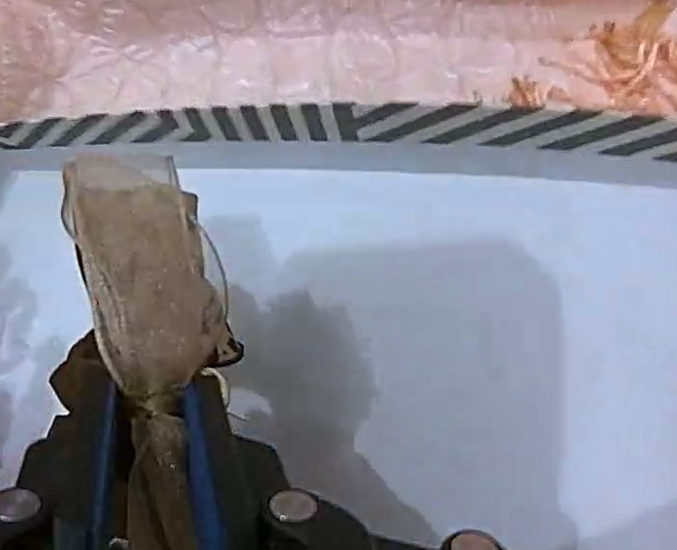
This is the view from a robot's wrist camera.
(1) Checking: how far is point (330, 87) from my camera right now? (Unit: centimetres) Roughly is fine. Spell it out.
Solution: Twenty-four centimetres
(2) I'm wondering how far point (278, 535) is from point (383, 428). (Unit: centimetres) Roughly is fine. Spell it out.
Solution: Eleven centimetres
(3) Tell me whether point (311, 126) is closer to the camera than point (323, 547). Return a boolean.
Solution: False
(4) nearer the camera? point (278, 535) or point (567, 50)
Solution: Point (278, 535)
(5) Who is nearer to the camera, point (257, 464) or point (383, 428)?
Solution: Point (257, 464)
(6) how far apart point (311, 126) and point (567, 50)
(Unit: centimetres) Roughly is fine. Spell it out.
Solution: Twelve centimetres
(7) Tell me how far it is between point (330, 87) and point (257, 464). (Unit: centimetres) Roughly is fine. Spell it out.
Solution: Nineteen centimetres
